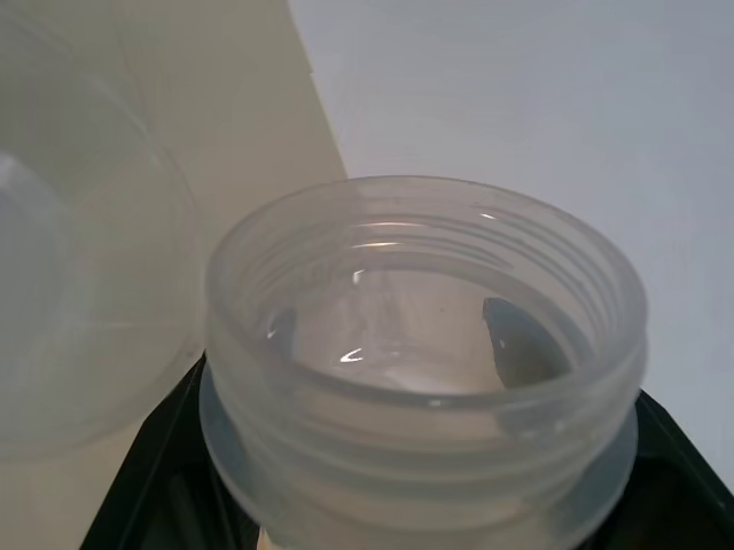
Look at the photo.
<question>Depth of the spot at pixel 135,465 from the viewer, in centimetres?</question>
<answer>around 6.2 centimetres</answer>
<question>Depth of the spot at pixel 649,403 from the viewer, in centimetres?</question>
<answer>around 6.3 centimetres</answer>
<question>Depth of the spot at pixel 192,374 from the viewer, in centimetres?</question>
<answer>around 6.6 centimetres</answer>
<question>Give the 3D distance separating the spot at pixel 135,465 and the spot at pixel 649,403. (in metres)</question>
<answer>around 0.072 metres</answer>
